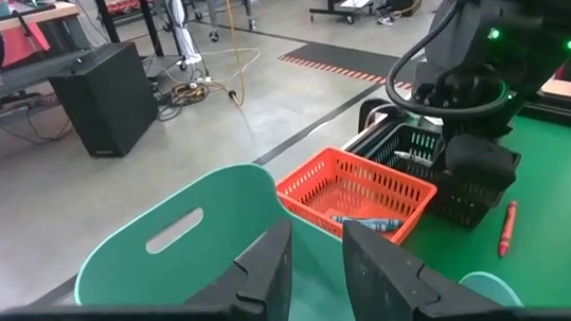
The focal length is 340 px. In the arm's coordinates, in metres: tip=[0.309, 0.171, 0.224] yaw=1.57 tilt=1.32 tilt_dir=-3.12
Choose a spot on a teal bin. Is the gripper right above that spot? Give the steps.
Teal bin: at (174, 250)
Where the gripper would land: below the picture
Error right in the picture ≈ -0.128 m
Error up in the picture ≈ 0.142 m
Picture right, in the arm's axes = (cos(yaw), sin(yaw)) = (cos(1.57), sin(1.57)) = (0.001, 1.000)
Picture up, in the arm's axes = (-sin(yaw), cos(yaw)) = (-1.000, 0.001)
Move = error right · picture right + error up · picture up = -0.128 · (0.001, 1.000) + 0.142 · (-1.000, 0.001) = (-0.142, -0.128) m
New position = tip + move = (0.309, 0.171) + (-0.142, -0.128) = (0.167, 0.043) m
Distance to move = √((-0.142)² + (-0.128)²) = 0.191 m
Lined up (within 0.02 m)? 0.191 ≥ 0.02, so no
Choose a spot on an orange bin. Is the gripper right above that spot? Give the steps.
Orange bin: at (353, 193)
Where the gripper would land: below the picture
Error right in the picture ≈ 0.060 m
Error up in the picture ≈ 0.284 m
Picture right, in the arm's axes = (cos(yaw), sin(yaw)) = (cos(1.57), sin(1.57)) = (0.001, 1.000)
Picture up, in the arm's axes = (-sin(yaw), cos(yaw)) = (-1.000, 0.001)
Move = error right · picture right + error up · picture up = 0.060 · (0.001, 1.000) + 0.284 · (-1.000, 0.001) = (-0.284, 0.060) m
New position = tip + move = (0.309, 0.171) + (-0.284, 0.060) = (0.025, 0.231) m
Distance to move = √((-0.284)² + 0.060²) = 0.290 m
Lined up (within 0.02 m)? 0.290 ≥ 0.02, so no
